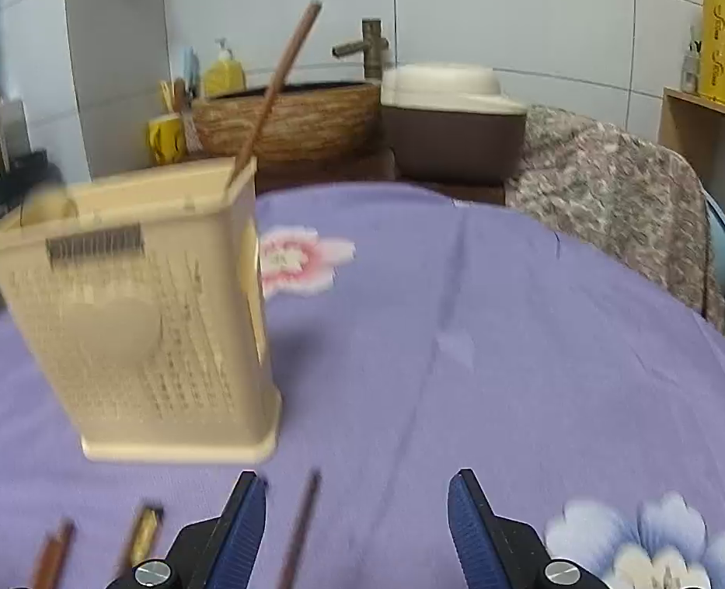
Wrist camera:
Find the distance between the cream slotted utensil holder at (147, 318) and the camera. around 20.7 cm
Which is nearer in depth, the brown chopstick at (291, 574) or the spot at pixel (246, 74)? the brown chopstick at (291, 574)
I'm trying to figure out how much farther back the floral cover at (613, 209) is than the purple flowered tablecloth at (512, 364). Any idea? around 35.3 cm
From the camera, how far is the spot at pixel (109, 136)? around 89.8 cm
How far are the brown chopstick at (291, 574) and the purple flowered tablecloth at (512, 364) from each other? around 21.0 cm
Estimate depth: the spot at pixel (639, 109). around 102.0 cm
